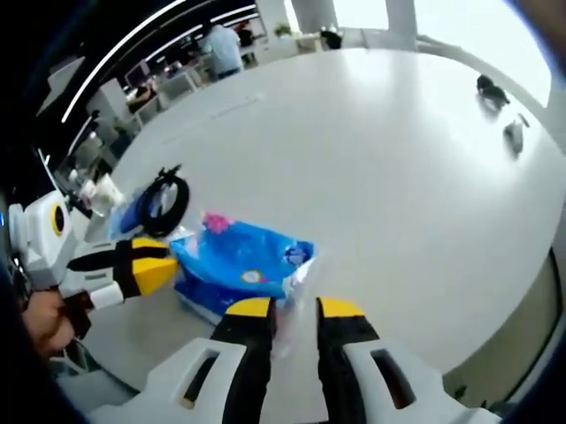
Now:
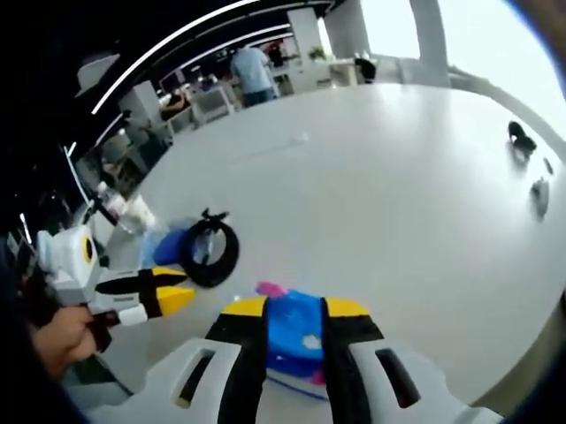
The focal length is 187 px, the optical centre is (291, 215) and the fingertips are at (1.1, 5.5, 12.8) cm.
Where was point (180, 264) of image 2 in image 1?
[141, 224]
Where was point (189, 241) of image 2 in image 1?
[147, 201]
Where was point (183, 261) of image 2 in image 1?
[142, 219]
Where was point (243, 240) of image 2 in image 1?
[195, 189]
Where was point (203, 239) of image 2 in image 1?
[159, 195]
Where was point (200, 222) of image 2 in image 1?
[156, 180]
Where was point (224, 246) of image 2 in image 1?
[175, 195]
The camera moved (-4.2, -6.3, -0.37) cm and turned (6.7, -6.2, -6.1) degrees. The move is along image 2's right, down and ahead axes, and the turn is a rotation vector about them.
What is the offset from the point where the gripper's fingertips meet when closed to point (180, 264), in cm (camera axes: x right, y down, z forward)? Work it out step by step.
Match in image 1: (141, 224)
Lens distortion: too large to triangulate
Estimated depth ≈ 25.4 cm
Right of the camera ≈ -17.8 cm
Down from the camera ≈ 7.9 cm
Offset = (right, down, depth) - fingertips = (-17.8, 7.9, 25.4) - (1.1, 5.5, 12.8) = (-18.9, 2.4, 12.6) cm
Between the fingers? no
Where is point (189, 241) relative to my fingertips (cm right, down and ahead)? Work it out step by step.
Match in image 1: (147, 201)
Lens distortion: too large to triangulate
Estimated depth ≈ 27.4 cm
Right of the camera ≈ -16.9 cm
Down from the camera ≈ 4.4 cm
Offset = (right, down, depth) - fingertips = (-16.9, 4.4, 27.4) - (1.1, 5.5, 12.8) = (-18.0, -1.1, 14.6) cm
Between the fingers? no
